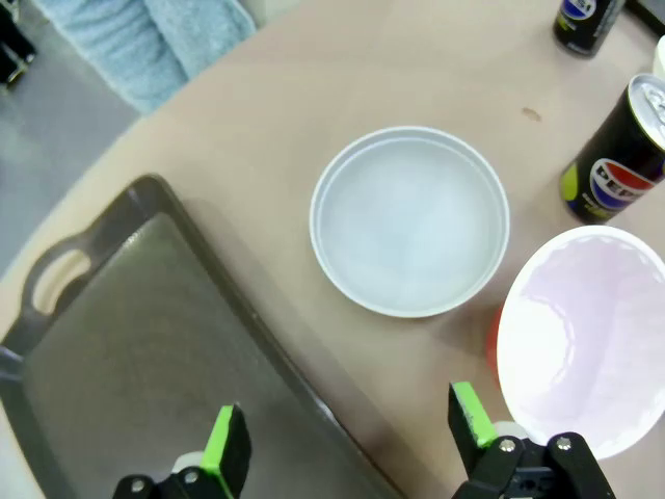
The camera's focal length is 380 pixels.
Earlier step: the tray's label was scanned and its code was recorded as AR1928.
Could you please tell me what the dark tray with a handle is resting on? The table
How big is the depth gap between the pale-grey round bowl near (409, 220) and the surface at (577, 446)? approximately 17.2 centimetres
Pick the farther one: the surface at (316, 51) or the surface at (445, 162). the surface at (316, 51)
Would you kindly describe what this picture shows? A gripper with green-tipped fingers is above a beige table holding a dark tray, a round whitish dish, a larger white bowl-like container and dark Pepsi cans.
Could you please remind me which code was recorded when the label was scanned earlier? AR1928
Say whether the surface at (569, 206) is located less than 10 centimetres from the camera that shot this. no
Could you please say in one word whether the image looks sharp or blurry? Blurry
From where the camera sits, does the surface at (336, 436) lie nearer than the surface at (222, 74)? yes
